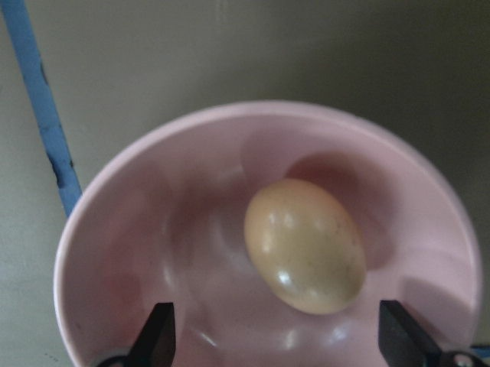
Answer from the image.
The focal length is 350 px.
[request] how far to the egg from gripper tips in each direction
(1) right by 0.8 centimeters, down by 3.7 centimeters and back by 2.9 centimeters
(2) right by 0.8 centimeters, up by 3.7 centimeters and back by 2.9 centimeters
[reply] 2
